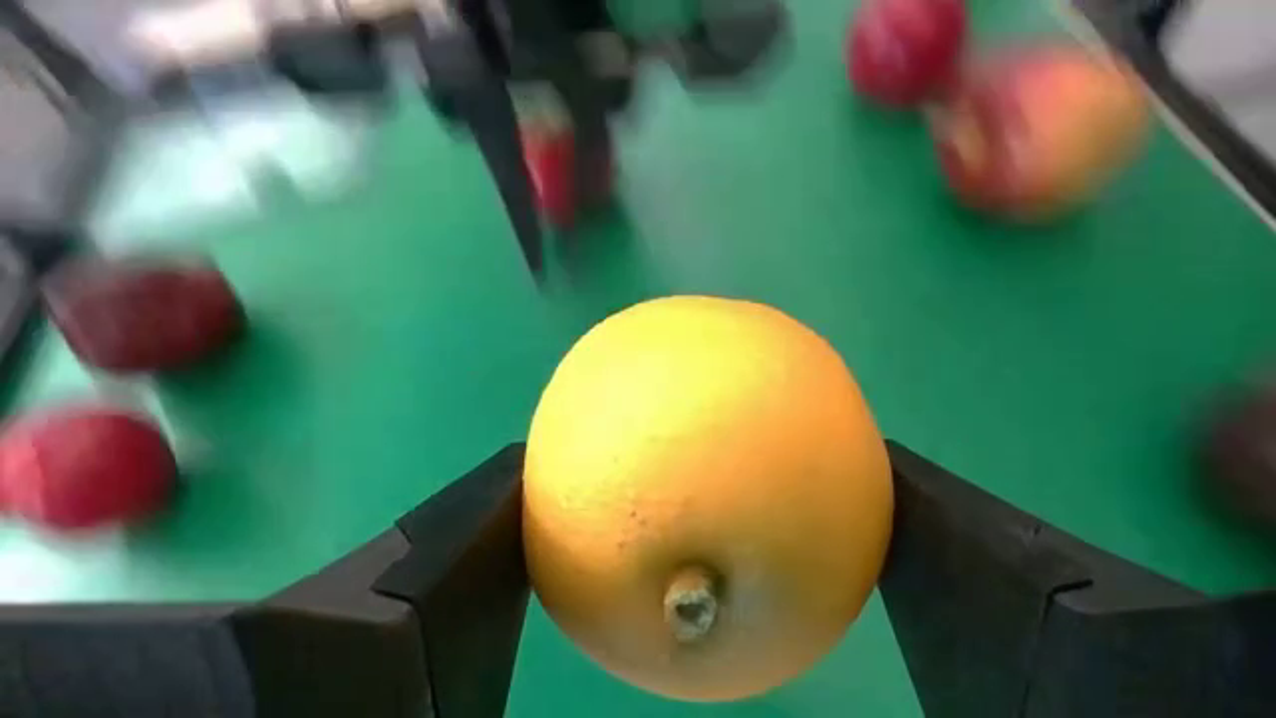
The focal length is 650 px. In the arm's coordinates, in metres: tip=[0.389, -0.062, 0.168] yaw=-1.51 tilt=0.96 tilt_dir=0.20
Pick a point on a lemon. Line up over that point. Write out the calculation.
Lemon: pixel (706, 495)
Where the gripper would land: (702, 478)
Offset right in the picture ≈ 0.004 m
Offset up in the picture ≈ -0.016 m
Picture right, in the arm's axes = (cos(yaw), sin(yaw)) = (cos(-1.51), sin(-1.51)) = (0.061, -0.998)
Picture up, in the arm's axes = (-sin(yaw), cos(yaw)) = (0.998, 0.061)
Move = offset right · picture right + offset up · picture up = 0.004 · (0.061, -0.998) + (-0.016) · (0.998, 0.061) = (-0.016, -0.005) m
New position = tip + move = (0.389, -0.062) + (-0.016, -0.005) = (0.373, -0.067) m
Distance to move = √((-0.016)² + (-0.005)²) = 0.017 m
Lined up to begin with (within 0.02 m)? 0.017 < 0.02, so yes
